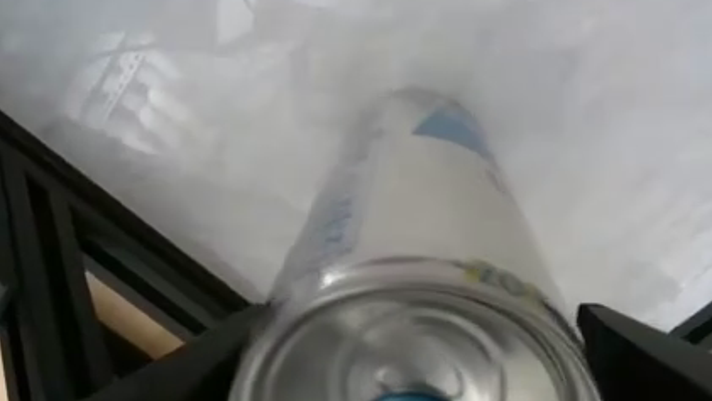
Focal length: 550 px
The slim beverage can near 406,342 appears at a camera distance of 8.0 centimetres.
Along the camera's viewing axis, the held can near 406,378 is 8.0 centimetres out.
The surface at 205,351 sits 8.1 centimetres from the camera.
